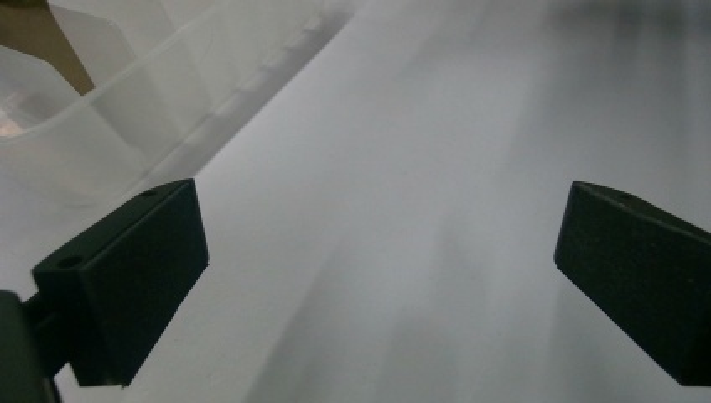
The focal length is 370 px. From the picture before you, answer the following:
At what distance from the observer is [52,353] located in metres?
0.052

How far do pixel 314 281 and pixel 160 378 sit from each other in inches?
2.43

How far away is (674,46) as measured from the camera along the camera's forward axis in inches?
8.85

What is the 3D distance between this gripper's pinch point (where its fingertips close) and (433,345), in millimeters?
52

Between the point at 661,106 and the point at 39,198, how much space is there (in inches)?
12.73

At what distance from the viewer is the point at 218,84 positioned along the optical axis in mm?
201

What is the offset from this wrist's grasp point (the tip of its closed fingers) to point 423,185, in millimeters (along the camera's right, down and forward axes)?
(21, -9, 57)

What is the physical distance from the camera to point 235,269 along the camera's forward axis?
0.148 m

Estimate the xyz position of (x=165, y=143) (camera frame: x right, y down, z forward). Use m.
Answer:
(-0.097, -0.030, 0.184)

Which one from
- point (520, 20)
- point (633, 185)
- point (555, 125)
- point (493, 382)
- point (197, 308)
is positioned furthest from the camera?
point (520, 20)

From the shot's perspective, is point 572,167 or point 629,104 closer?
point 572,167

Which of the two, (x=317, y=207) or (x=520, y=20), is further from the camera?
(x=520, y=20)

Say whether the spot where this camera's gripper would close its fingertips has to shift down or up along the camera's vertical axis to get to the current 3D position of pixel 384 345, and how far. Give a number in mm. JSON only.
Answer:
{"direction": "down", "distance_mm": 48}

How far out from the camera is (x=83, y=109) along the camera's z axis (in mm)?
138

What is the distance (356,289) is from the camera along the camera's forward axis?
13.9 centimetres

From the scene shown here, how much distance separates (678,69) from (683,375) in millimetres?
222

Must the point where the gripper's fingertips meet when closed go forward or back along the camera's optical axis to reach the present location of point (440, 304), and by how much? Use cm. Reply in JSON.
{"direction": "forward", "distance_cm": 2.2}

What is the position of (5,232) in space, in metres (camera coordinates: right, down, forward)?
(-0.162, 0.014, 0.167)

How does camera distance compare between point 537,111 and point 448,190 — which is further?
point 537,111

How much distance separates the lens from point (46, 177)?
0.146 m

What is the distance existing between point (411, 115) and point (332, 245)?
9.1 cm

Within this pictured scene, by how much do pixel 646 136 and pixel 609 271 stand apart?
0.142 m

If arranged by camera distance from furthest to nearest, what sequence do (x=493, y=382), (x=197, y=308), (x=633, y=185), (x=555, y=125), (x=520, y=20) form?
(x=520, y=20) → (x=555, y=125) → (x=633, y=185) → (x=197, y=308) → (x=493, y=382)

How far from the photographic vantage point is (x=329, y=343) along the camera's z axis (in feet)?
0.417

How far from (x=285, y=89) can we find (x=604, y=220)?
0.185 m

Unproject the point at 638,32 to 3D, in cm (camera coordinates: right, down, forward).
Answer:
(18.5, -11.1, 23.7)

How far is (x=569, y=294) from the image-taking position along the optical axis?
0.132 m
